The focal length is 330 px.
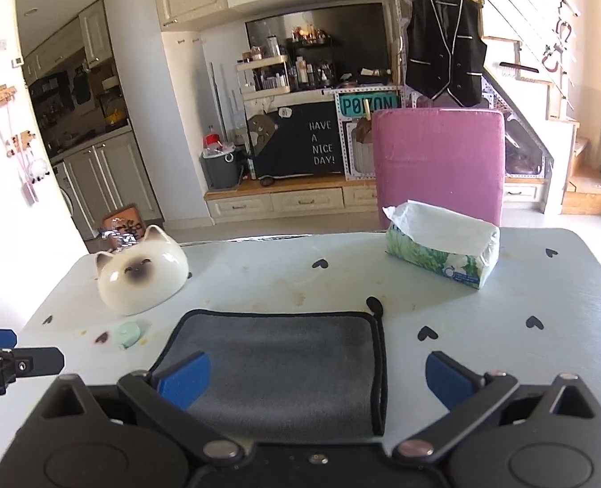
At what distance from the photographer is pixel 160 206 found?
2404 mm

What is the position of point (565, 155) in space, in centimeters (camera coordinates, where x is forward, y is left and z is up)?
(160.4, -170.9, 63.3)

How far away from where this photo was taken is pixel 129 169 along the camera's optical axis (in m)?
2.265

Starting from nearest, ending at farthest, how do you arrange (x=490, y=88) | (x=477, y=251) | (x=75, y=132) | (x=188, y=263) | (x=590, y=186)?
(x=477, y=251) → (x=188, y=263) → (x=490, y=88) → (x=590, y=186) → (x=75, y=132)

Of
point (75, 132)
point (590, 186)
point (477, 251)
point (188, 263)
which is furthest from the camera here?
point (75, 132)

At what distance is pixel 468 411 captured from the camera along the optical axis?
6.2cm

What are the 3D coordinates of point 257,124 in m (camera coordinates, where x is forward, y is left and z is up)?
(2.039, 0.284, 0.772)

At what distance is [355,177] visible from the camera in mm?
2019

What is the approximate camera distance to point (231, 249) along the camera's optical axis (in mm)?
640

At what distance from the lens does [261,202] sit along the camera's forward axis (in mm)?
2204

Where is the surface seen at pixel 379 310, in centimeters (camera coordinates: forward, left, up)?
(43.2, -10.6, -8.9)

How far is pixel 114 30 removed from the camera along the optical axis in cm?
164.3

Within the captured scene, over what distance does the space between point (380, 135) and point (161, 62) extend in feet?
4.736

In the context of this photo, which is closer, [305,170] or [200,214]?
[305,170]

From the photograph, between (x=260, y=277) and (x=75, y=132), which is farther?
(x=75, y=132)

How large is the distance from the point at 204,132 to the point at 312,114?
33.66 inches

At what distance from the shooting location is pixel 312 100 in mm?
1865

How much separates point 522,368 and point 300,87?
1960 mm

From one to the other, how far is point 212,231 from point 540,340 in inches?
86.14

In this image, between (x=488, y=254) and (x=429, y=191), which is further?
(x=429, y=191)

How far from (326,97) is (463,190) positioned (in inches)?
37.36

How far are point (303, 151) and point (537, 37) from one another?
1669mm

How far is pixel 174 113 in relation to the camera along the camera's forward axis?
1966mm
